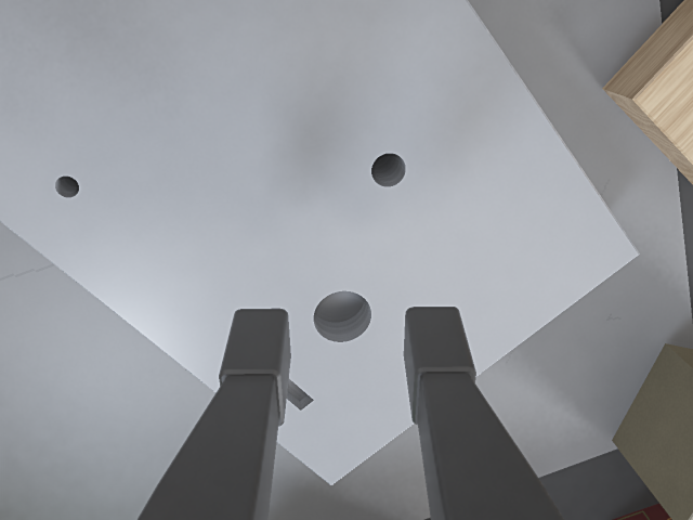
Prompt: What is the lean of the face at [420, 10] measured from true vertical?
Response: about 90 degrees

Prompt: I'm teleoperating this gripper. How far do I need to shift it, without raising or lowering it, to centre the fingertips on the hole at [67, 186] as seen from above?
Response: about 58 mm

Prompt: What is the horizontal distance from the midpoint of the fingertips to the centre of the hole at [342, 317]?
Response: about 17 mm

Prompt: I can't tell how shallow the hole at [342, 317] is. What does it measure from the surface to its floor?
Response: about 10 mm

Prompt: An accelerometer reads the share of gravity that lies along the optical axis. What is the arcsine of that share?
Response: about 64 degrees

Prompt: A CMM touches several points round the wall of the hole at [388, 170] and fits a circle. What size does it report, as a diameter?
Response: about 8 mm

